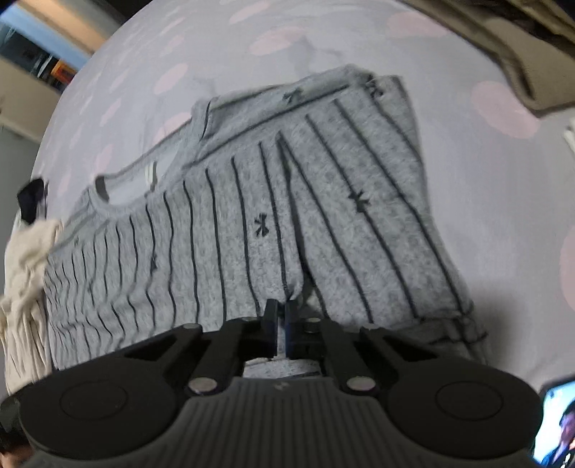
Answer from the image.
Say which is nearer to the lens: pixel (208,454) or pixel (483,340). pixel (208,454)
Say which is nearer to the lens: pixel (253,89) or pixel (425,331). pixel (425,331)
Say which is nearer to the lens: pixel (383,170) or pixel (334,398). pixel (334,398)
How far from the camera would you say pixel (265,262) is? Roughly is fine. roughly 191 mm
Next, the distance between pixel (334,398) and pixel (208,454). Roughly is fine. roughly 30 mm
